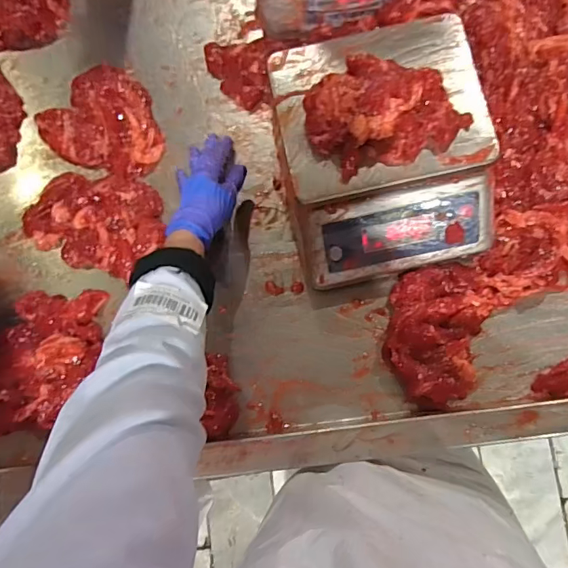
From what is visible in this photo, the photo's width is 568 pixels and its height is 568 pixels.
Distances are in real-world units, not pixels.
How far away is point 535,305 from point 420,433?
0.219m

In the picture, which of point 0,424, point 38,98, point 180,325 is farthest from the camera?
point 38,98

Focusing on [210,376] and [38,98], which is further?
[38,98]

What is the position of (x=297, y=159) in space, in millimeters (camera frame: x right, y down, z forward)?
(16, -132, 524)

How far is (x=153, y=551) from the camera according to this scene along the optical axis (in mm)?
236

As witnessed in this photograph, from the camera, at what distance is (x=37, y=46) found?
2.412ft

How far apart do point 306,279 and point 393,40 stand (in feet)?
0.944

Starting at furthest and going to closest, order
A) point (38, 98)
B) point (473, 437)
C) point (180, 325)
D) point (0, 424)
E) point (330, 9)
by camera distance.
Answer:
point (38, 98) → point (330, 9) → point (0, 424) → point (473, 437) → point (180, 325)

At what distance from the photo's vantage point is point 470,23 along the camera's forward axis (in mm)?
576

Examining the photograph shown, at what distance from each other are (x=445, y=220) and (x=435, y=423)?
23.1 centimetres

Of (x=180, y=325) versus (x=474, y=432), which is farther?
(x=474, y=432)

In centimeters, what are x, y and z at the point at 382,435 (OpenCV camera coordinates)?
(11.0, 17.0, 49.8)

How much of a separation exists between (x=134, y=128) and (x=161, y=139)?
3.5 cm

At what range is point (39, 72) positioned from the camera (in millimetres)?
725

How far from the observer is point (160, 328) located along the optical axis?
0.387 metres

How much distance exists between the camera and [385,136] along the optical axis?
1.624ft

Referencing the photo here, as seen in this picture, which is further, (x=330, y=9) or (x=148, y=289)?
(x=330, y=9)

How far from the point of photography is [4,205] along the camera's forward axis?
0.682m

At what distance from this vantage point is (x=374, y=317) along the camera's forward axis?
0.573 meters

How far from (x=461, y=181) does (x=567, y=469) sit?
3.592 feet

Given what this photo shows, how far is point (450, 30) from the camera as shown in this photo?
0.546 meters

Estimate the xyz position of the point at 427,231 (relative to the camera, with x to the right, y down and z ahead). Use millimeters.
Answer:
(169, -59, 542)

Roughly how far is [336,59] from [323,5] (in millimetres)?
136
